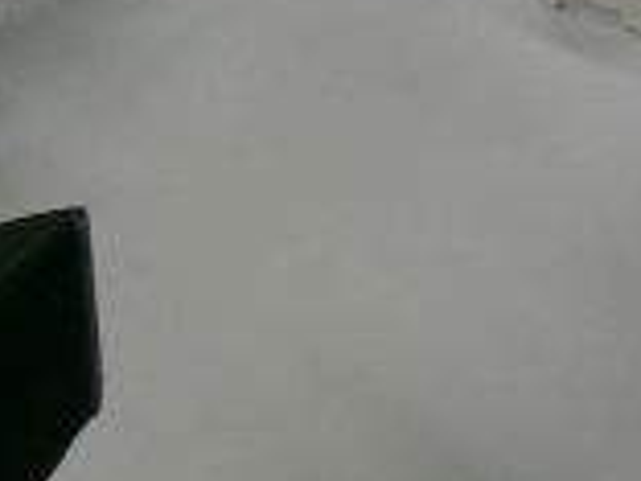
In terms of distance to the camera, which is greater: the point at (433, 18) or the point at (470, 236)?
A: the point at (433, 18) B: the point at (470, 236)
A
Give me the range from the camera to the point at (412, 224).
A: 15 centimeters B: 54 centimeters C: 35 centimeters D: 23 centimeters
D
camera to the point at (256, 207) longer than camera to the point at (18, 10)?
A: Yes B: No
B
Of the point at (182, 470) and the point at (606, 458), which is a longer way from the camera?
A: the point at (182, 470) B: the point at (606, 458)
A
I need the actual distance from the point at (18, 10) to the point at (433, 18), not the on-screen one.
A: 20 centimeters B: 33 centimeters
A
